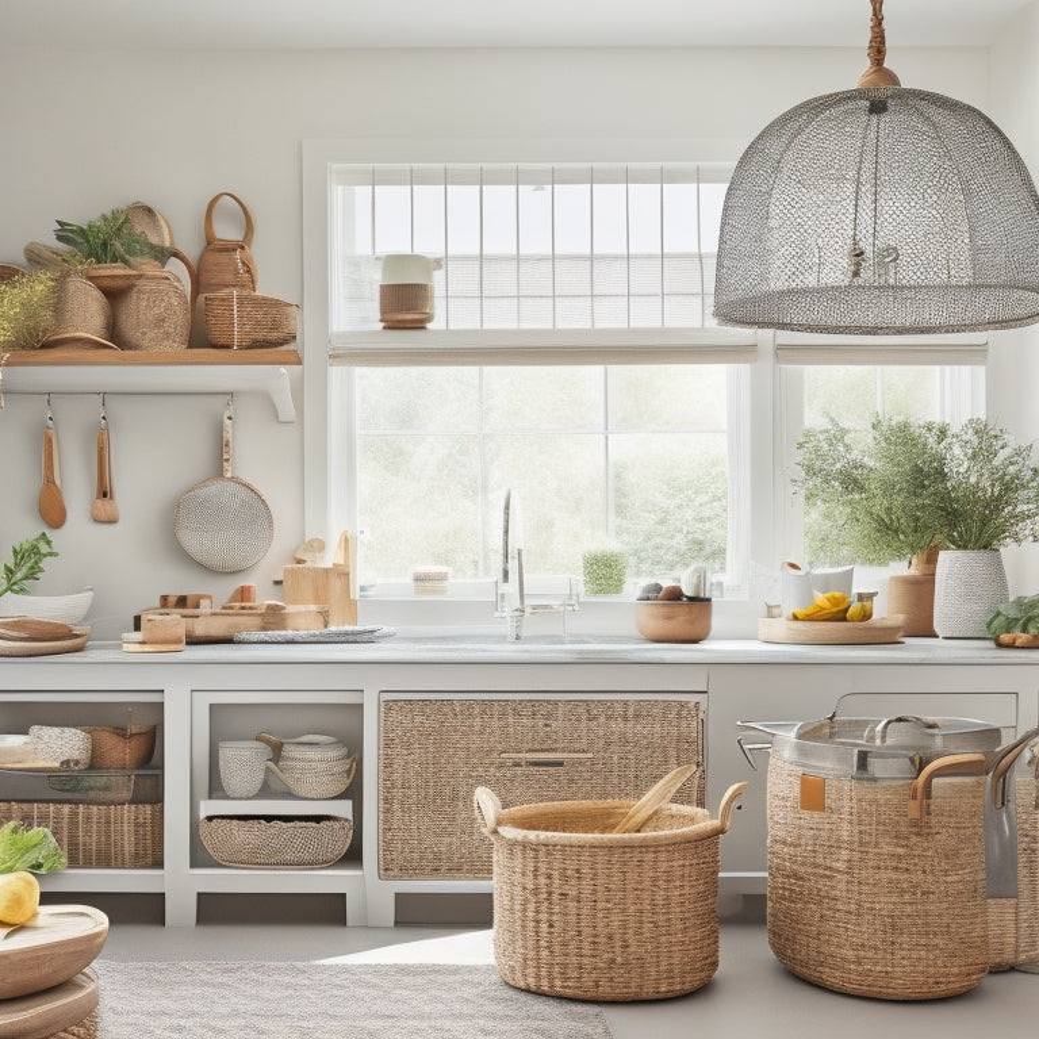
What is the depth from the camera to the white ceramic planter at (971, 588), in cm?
383.0
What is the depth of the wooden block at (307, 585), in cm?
407.4
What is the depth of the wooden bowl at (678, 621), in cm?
388.7
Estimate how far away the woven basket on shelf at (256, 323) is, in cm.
391.6
